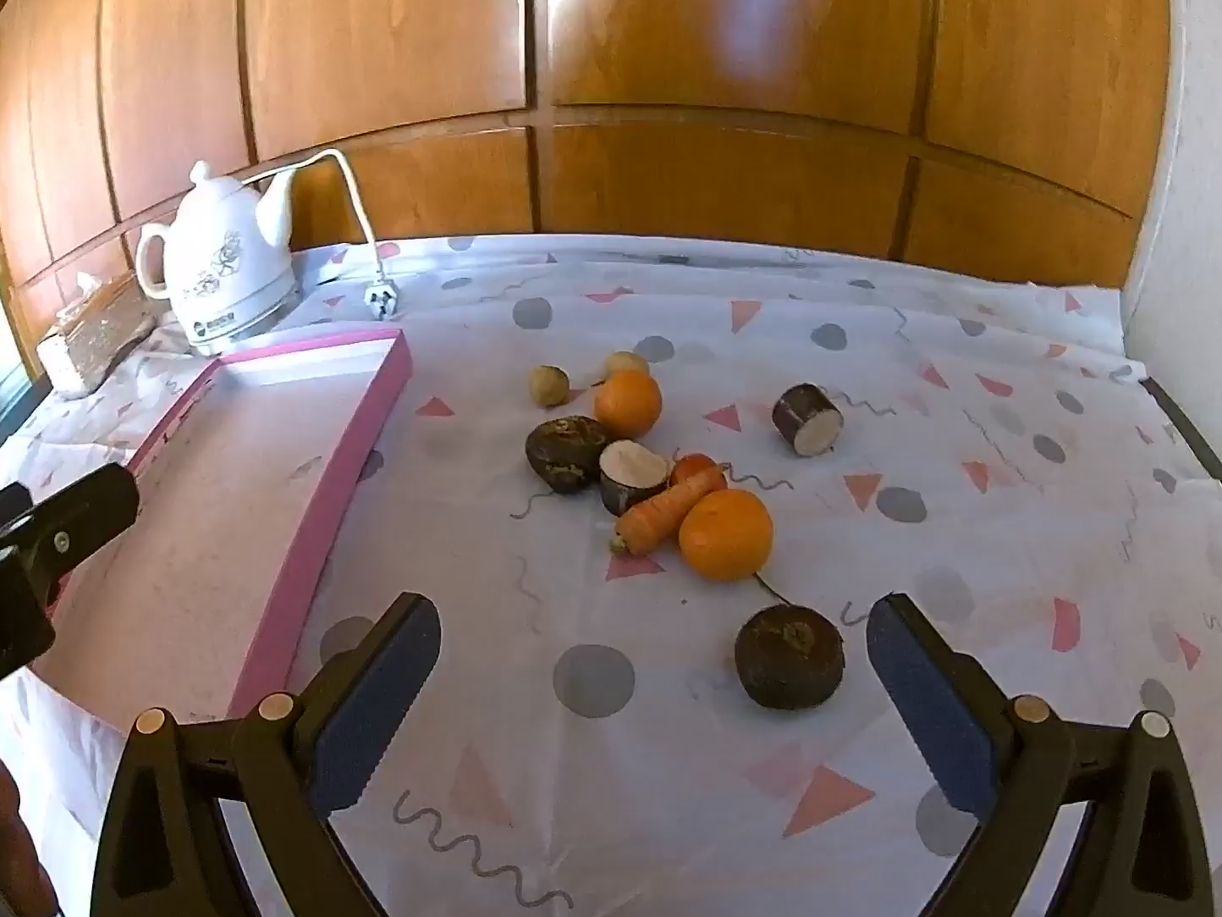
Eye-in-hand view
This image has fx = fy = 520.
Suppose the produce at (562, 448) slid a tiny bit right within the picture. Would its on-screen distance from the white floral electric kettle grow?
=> yes
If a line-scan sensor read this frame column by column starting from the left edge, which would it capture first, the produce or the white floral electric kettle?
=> the white floral electric kettle
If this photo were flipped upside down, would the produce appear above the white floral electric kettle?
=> yes
